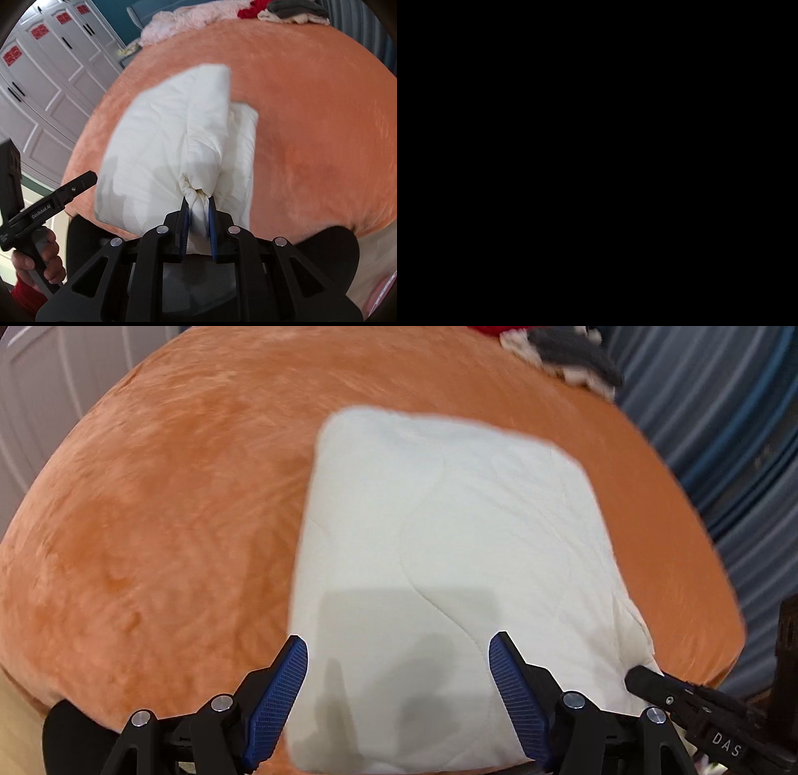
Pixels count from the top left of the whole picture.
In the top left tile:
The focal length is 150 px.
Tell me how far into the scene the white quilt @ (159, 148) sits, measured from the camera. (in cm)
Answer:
17.7 centimetres
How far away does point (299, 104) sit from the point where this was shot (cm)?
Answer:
26.1 centimetres
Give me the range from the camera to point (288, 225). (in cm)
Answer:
17.7 centimetres
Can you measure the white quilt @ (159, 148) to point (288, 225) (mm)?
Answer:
206 millimetres
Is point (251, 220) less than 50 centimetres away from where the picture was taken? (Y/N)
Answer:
Y
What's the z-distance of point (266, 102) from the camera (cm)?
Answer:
29.5 centimetres
